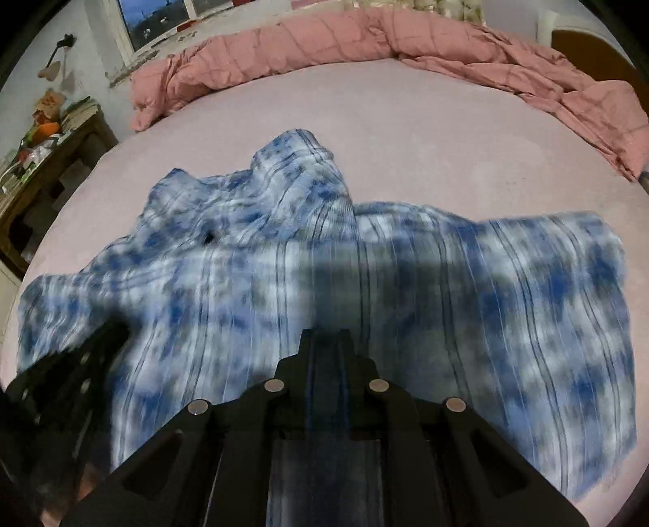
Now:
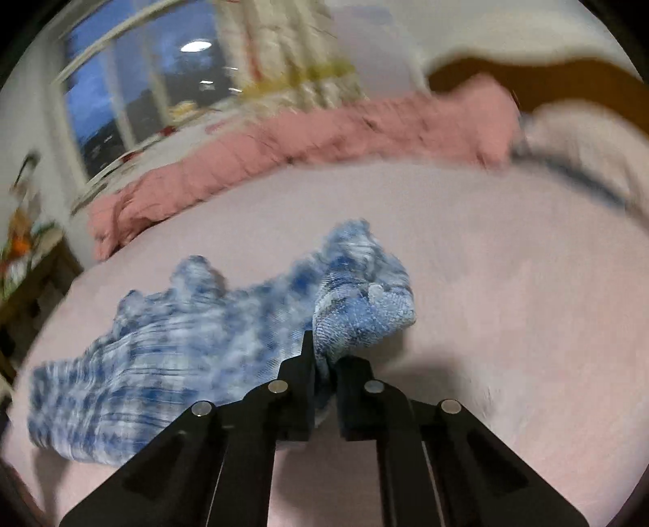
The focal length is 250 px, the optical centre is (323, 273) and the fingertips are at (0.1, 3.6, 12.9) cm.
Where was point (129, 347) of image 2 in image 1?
[171, 294]
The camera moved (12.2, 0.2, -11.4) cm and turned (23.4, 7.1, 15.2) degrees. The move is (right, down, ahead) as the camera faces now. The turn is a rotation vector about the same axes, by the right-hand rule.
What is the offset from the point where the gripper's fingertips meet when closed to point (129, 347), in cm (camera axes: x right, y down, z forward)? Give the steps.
Same point in image 1: (171, 294)
Lens distortion: too large to triangulate
Depth by eye ≈ 19.5 cm
Right of the camera ≈ -20.4 cm
Down from the camera ≈ 7.8 cm
From the fingertips = (right, down, depth) − fingertips = (-20.4, 7.8, 19.5) − (0.1, 3.6, 12.9) = (-20.5, 4.2, 6.6) cm
If I closed now, would that point be between the fingertips? no
